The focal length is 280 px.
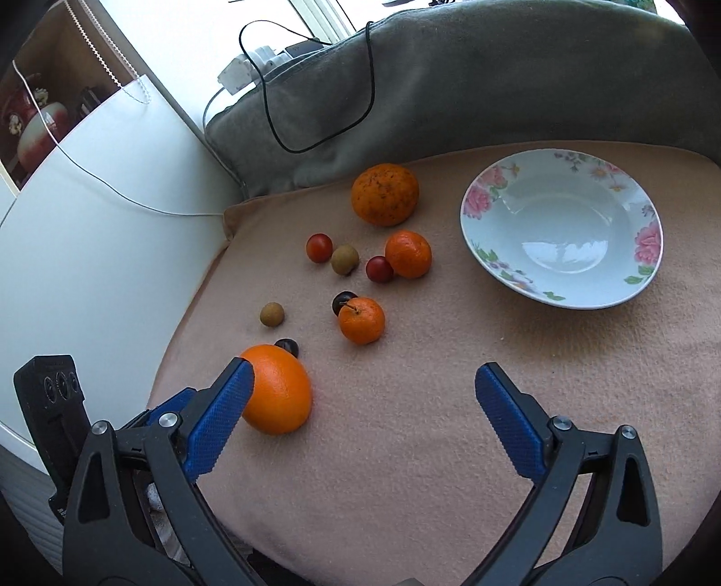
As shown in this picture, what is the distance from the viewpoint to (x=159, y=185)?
1.143 ft

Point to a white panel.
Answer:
(90, 217)

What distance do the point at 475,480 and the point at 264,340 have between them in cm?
23.9

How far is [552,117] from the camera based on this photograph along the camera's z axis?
209 mm

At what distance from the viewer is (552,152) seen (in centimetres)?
20.4

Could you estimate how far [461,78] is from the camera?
0.206 meters

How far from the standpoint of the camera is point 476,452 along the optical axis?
0.132 metres

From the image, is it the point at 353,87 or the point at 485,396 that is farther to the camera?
the point at 353,87

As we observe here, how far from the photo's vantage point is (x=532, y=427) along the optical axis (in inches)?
2.48

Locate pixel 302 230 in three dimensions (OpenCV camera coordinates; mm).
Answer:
(-84, -75, 373)

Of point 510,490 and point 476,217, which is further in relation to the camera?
point 476,217

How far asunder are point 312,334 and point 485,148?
0.923 ft

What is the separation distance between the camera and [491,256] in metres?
0.184

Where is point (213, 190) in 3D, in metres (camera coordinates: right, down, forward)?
(-0.278, -0.174, 0.441)

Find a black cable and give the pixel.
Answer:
(328, 138)

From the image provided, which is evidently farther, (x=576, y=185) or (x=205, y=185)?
(x=205, y=185)

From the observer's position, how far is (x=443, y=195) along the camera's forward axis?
0.279 m

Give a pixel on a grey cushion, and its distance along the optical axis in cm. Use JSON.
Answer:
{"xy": [473, 77], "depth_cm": 20.2}

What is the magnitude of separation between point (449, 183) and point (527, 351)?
20.1 cm

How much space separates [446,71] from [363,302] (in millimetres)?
238

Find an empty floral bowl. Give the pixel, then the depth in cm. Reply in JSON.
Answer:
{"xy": [559, 230], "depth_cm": 18.8}
